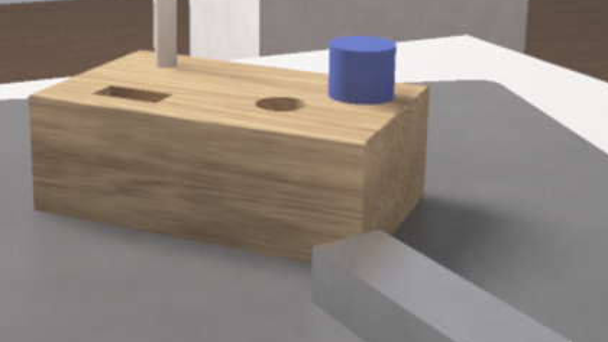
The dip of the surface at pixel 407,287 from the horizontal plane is 0 deg.
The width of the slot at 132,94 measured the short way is 1.1 cm.
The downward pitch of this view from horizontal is 20 deg.
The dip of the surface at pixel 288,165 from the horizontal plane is 90 deg.
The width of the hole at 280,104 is 1.6 cm.
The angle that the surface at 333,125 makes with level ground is 0 deg.
